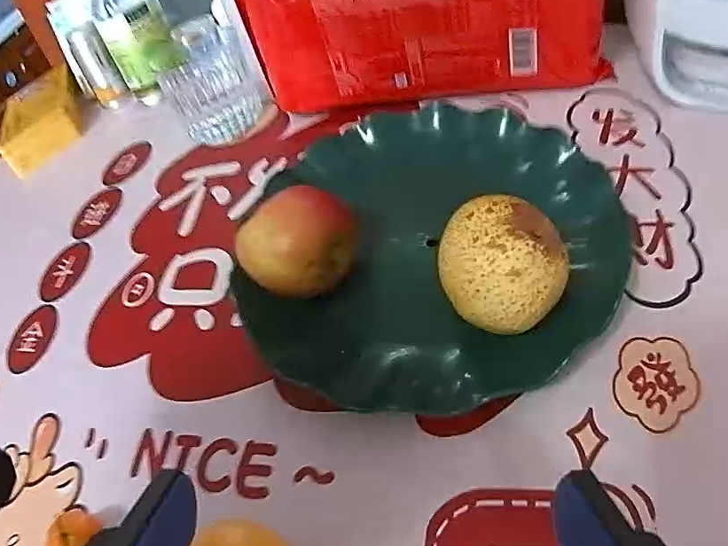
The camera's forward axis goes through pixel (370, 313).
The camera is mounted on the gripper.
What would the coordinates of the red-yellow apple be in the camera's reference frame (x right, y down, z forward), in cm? (-4.2, -4.8, 28.2)
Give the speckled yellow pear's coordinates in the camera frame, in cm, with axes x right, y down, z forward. (6.0, -3.1, 24.4)
